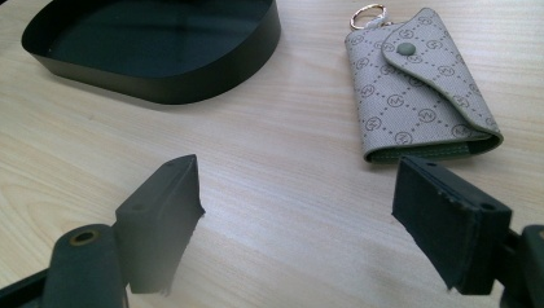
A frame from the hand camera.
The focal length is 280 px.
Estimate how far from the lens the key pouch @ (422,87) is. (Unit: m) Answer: The key pouch @ (422,87) appears at a camera distance of 0.155 m.
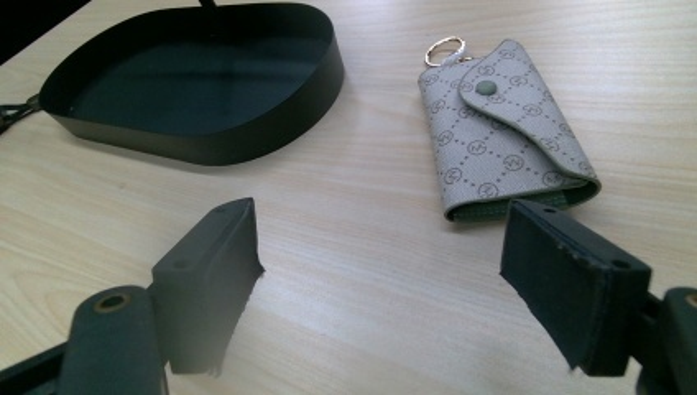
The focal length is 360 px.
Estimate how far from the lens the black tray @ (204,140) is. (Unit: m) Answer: The black tray @ (204,140) appears at a camera distance of 0.222 m.
